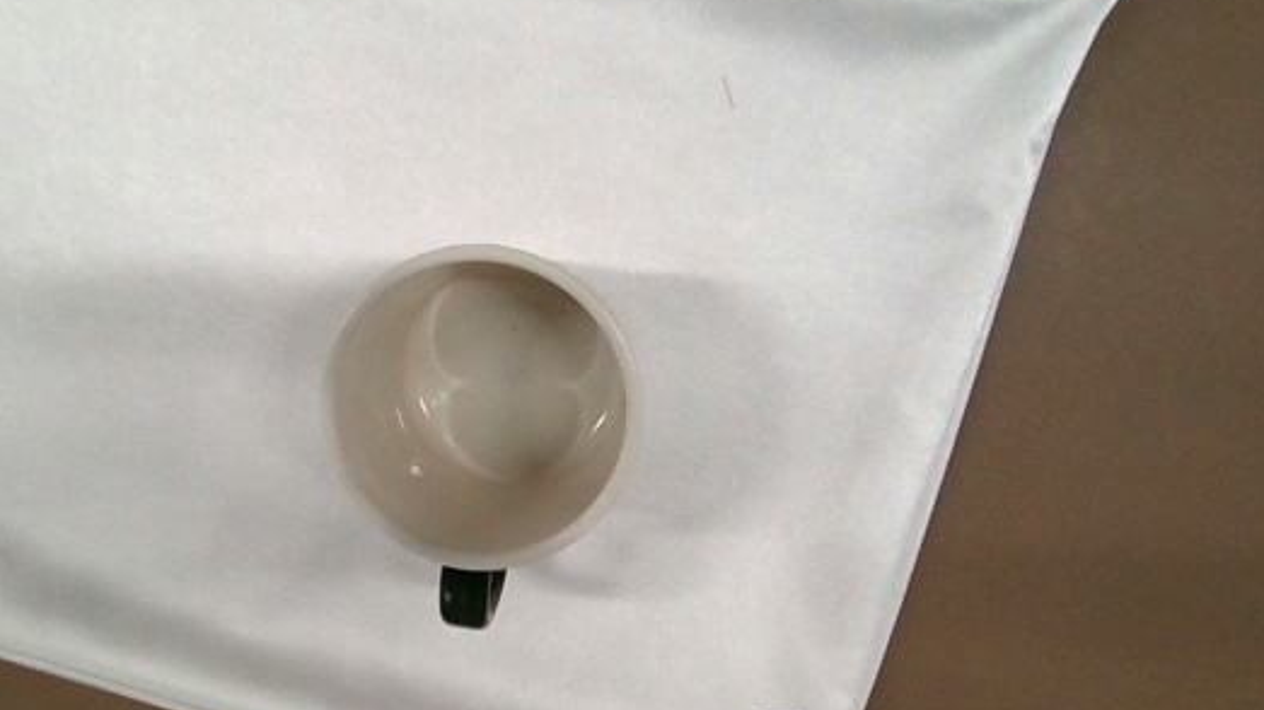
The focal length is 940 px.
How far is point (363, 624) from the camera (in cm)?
36.8
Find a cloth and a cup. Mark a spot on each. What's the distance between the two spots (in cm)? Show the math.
Cloth: pixel (134, 80), depth ≈ 35.2 cm
Cup: pixel (482, 375), depth ≈ 35.3 cm
Gap in the image plane ≈ 17.3 cm
Depth gap = 35.3 - 35.2 = 0.1 cm
Total distance = sqrt(gap in the image plane^2 + depth gap^2) = sqrt(17.3^2 + 0.1^2) = 17.3 cm
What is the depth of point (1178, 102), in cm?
31.9
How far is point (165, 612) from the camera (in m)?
0.374
